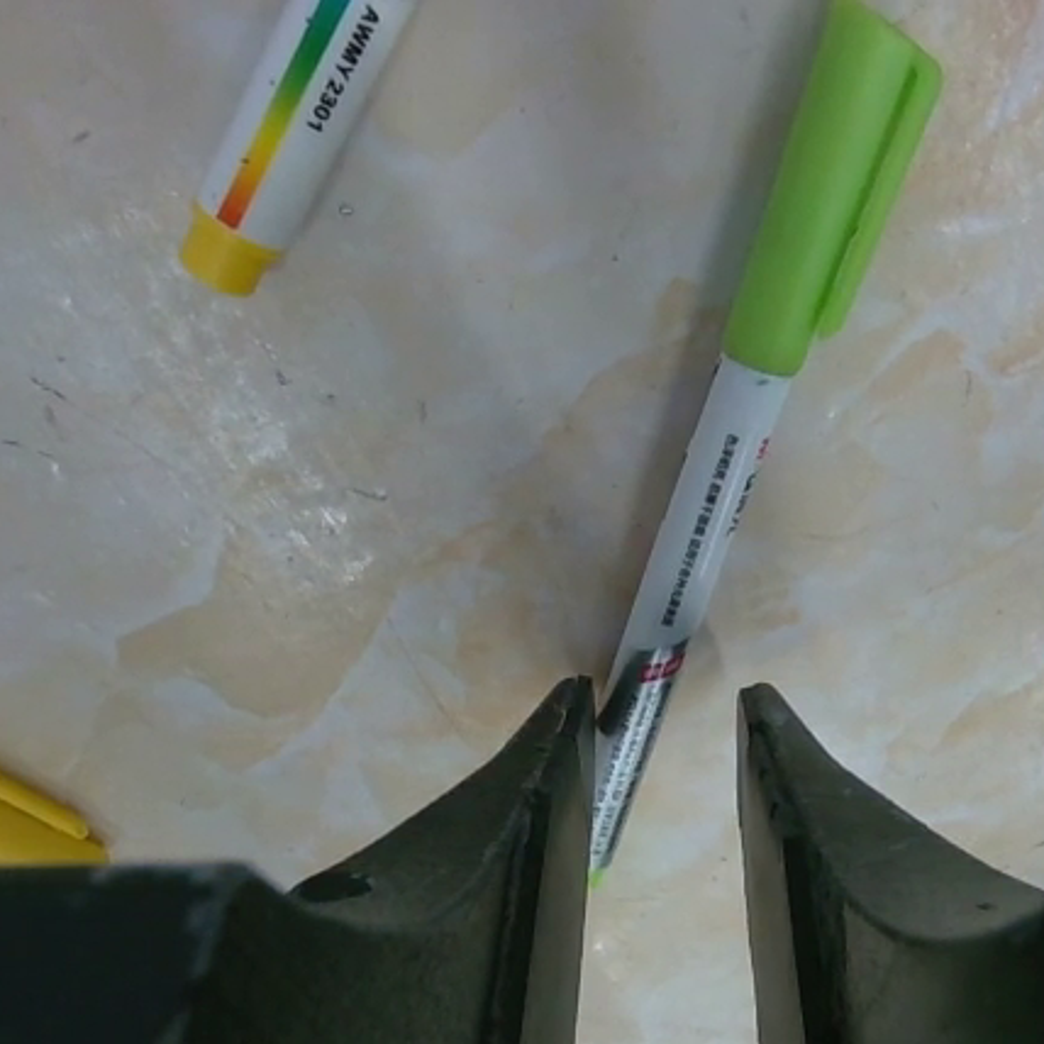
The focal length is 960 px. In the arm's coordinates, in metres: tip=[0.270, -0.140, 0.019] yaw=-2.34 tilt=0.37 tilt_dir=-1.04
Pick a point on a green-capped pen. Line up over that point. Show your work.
Green-capped pen: at (872, 96)
Going straight down, the gripper lands at: (669, 709)
Offset right in the picture ≈ 0.023 m
Offset up in the picture ≈ 0.085 m
Picture right, in the arm's axes = (cos(yaw), sin(yaw)) = (cos(-2.34), sin(-2.34)) = (-0.696, -0.718)
Picture up, in the arm's axes = (-sin(yaw), cos(yaw)) = (0.718, -0.696)
Move = offset right × picture right + offset up × picture up = 0.023 × (-0.696, -0.718) + 0.085 × (0.718, -0.696) = (0.045, -0.076) m
Target = tip + move = (0.270, -0.140) + (0.045, -0.076) = (0.315, -0.216) m
Length of the move = √(0.045² + (-0.076)²) = 0.088 m
Already lined up (within 0.02 m)? 0.088 ≥ 0.02, so no
